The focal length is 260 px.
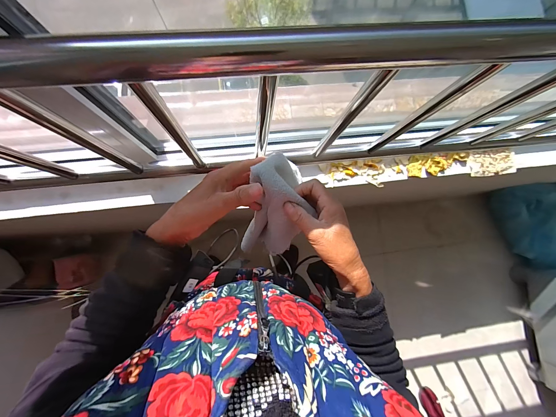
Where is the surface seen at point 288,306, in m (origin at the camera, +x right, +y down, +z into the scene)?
(0.011, 0.105, 0.278)

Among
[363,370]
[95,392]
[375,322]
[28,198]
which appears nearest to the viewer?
[95,392]

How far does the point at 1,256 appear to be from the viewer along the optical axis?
929 millimetres

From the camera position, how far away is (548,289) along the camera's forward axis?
125.6 centimetres

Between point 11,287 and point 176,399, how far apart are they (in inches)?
44.98

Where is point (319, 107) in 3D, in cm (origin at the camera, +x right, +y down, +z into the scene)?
(12.2, -29.7, 76.4)

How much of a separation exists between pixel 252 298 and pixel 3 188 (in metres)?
0.58

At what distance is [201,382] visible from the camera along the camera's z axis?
19.8 cm

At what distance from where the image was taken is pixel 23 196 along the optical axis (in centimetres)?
62.8

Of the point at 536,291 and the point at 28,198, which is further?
the point at 536,291

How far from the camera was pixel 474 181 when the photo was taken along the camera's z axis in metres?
1.28

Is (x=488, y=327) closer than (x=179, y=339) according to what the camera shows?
No

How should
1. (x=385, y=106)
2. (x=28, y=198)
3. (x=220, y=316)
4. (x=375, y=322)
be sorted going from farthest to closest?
(x=385, y=106), (x=28, y=198), (x=375, y=322), (x=220, y=316)

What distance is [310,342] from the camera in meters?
0.24

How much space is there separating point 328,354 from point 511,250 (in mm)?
1659

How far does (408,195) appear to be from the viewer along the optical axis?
1.32 meters

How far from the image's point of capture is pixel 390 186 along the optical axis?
1326 mm

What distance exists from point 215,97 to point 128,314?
0.47 m

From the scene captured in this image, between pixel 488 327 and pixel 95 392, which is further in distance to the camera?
pixel 488 327

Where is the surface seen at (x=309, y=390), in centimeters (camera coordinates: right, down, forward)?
(2.4, 13.9, 19.7)

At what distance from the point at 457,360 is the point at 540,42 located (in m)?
1.62

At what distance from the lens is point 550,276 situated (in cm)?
131.7

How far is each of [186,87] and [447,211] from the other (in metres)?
1.34
